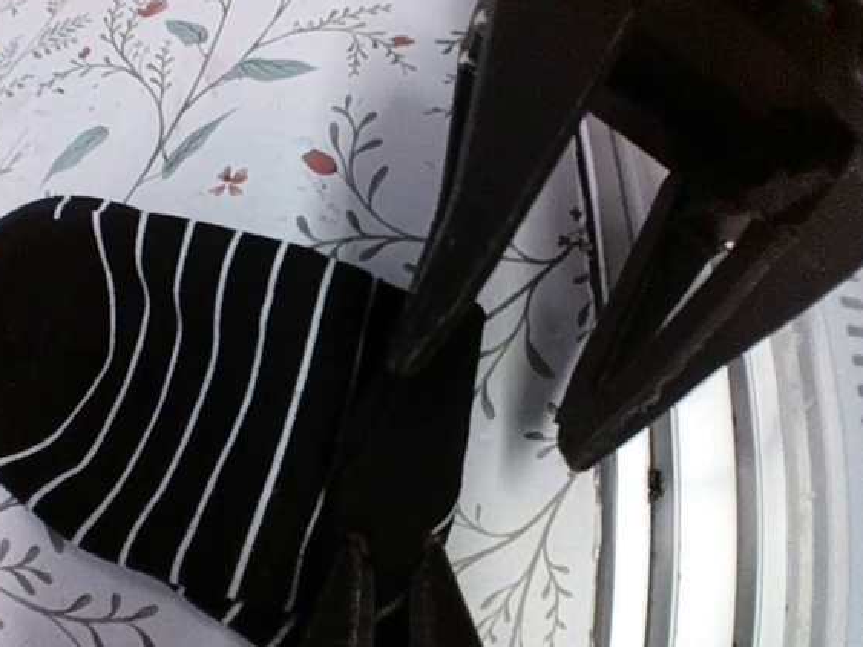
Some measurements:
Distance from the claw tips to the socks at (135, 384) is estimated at 2.7 in.
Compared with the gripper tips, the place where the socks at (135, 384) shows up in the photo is higher.
